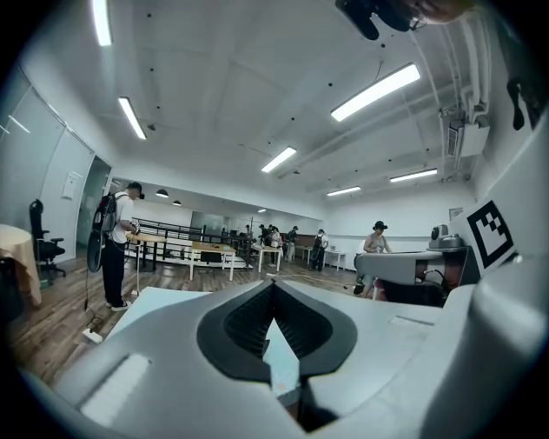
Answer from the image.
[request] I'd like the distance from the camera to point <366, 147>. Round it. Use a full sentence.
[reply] From the lens, point <366, 147> is about 2.5 m away.
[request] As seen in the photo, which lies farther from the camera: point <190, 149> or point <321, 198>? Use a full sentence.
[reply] Between point <321, 198> and point <190, 149>, the one that lies farther from the camera is point <321, 198>.
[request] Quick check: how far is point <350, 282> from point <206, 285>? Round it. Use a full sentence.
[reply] Point <350, 282> and point <206, 285> are 3.8 m apart.
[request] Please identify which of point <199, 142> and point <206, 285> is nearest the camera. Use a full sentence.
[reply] Between point <199, 142> and point <206, 285>, the one closer to the camera is point <206, 285>.
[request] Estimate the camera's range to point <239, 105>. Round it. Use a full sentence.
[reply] The camera is separated from point <239, 105> by 2.1 m.
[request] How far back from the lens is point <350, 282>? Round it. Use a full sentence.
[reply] The distance from the camera to point <350, 282> is 3.4 m.
